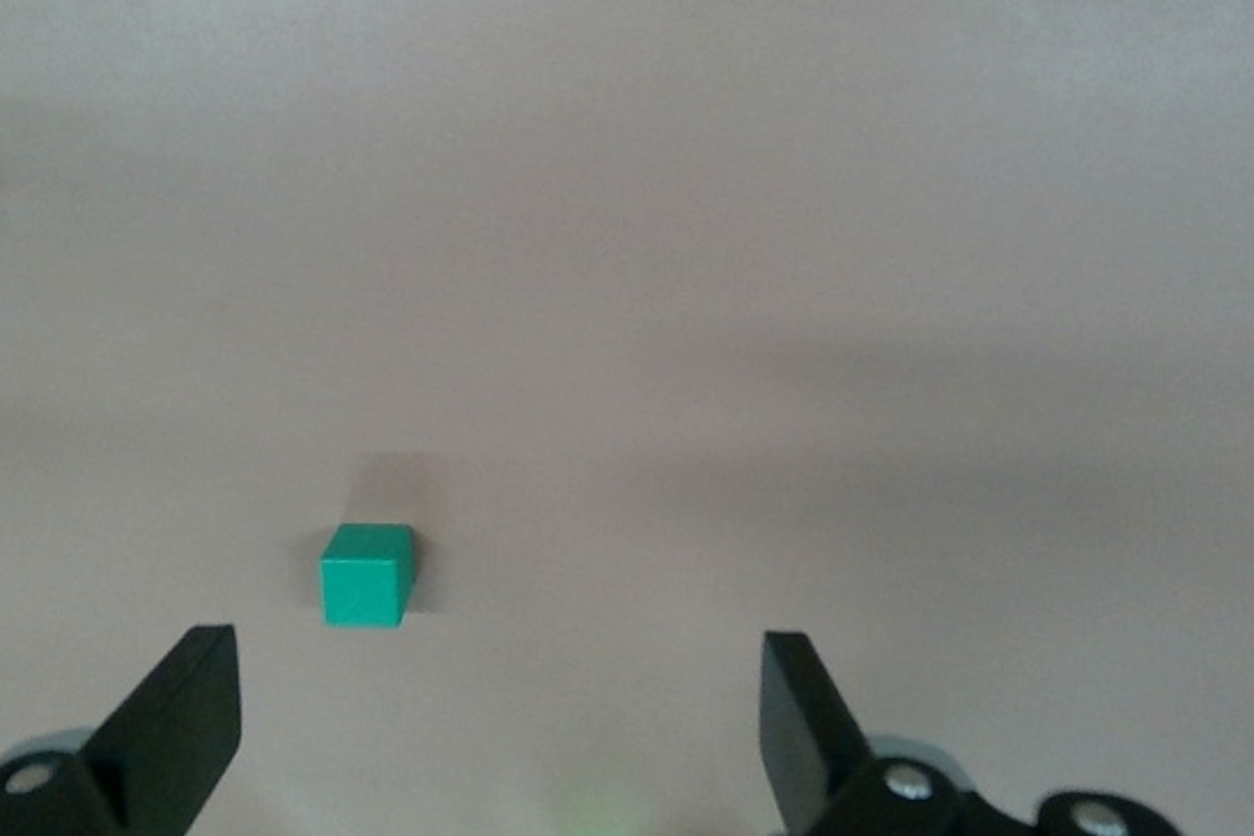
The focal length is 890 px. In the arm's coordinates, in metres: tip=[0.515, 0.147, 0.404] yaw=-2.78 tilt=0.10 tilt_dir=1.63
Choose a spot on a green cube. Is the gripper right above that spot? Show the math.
Green cube: at (364, 575)
Where the gripper would land: (563, 288)
Error right in the image ≈ -0.129 m
Error up in the image ≈ -0.176 m
Image right, in the arm's axes = (cos(yaw), sin(yaw)) = (cos(-2.78), sin(-2.78)) = (-0.935, -0.354)
Image up, in the arm's axes = (-sin(yaw), cos(yaw)) = (0.354, -0.935)
Move = error right × image right + error up × image up = -0.129 × (-0.935, -0.354) + (-0.176) × (0.354, -0.935) = (0.058, 0.210) m
Target = tip + move = (0.515, 0.147) + (0.058, 0.210) = (0.573, 0.357) m
Distance to move = √(0.058² + 0.210²) = 0.218 m
Lined up (within 0.02 m)? 0.218 ≥ 0.02, so no
